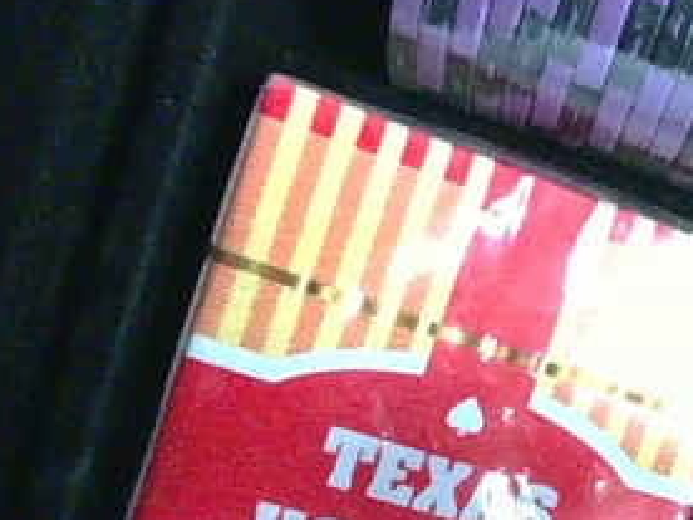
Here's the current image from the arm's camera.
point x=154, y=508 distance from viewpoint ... 110mm
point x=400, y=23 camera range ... 108mm
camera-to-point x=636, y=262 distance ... 112mm
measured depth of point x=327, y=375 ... 110mm
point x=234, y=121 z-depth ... 114mm
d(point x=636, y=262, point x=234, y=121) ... 49mm
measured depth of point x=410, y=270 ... 110mm
